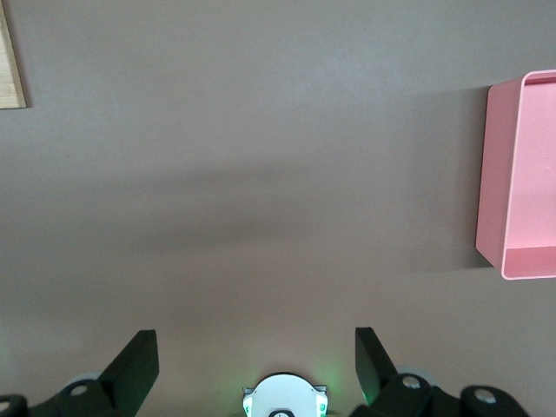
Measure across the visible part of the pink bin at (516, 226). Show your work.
Actual span ≈ 31.4 cm
Opposite edges: (516, 80), (516, 279)
Span in pixels = 279 - 80 = 199 px
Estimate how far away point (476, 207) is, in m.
0.618
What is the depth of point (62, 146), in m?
0.622
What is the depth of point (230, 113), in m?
0.593
